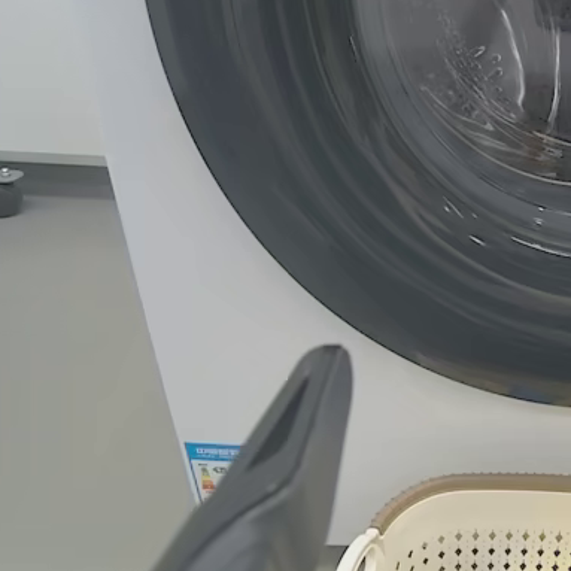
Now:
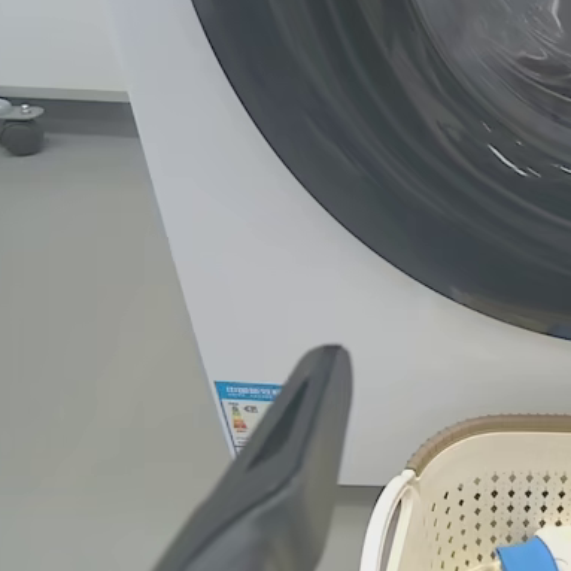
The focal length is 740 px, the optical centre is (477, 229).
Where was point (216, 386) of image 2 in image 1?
[186, 448]
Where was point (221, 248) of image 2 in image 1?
[194, 312]
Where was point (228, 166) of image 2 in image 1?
[203, 235]
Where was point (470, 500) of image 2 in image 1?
[434, 558]
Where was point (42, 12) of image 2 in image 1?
[25, 79]
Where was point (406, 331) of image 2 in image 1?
[372, 392]
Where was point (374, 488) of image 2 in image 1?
[338, 547]
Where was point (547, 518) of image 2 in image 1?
out of view
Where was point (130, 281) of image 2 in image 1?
[103, 342]
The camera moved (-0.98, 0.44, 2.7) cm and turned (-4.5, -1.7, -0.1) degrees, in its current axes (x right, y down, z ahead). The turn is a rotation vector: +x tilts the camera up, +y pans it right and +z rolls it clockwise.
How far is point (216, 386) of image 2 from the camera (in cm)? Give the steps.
Match in image 1: (186, 448)
Lens distortion: small
With the camera's turn undone = (186, 448) rotated by (4.5, 1.7, 0.1) degrees = (216, 384)
Shift in y = 384 - 386 = -2 px, too small to triangulate
Depth by eye: about 51.1 cm
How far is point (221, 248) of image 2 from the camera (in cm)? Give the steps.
Match in image 1: (194, 312)
Lens distortion: small
With the camera's turn undone = (194, 312) rotated by (4.5, 1.7, 0.1) degrees = (220, 252)
Shift in y = 252 - 248 = 4 px, too small to triangulate
Depth by eye: about 44.0 cm
